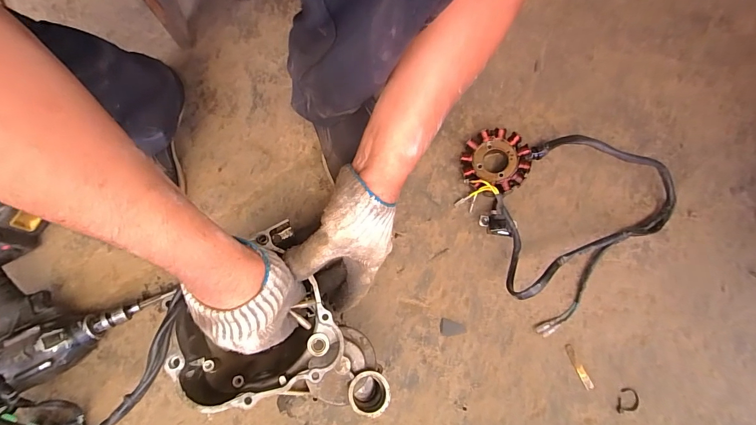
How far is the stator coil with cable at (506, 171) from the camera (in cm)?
43.9
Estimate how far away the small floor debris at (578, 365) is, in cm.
42.9
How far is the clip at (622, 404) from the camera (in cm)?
41.8
